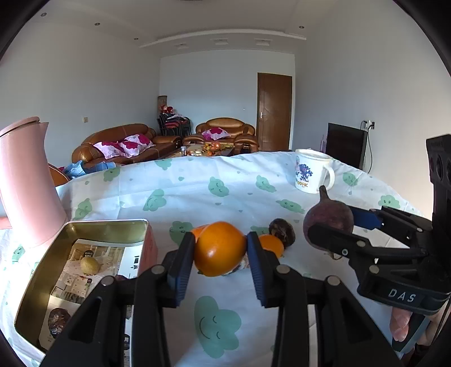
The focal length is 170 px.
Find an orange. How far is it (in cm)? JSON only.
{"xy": [219, 248], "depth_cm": 10.4}
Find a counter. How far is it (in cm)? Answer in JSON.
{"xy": [197, 192], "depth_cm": 38.5}
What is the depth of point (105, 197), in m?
0.32
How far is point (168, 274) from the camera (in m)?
0.07
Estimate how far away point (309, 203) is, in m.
0.35
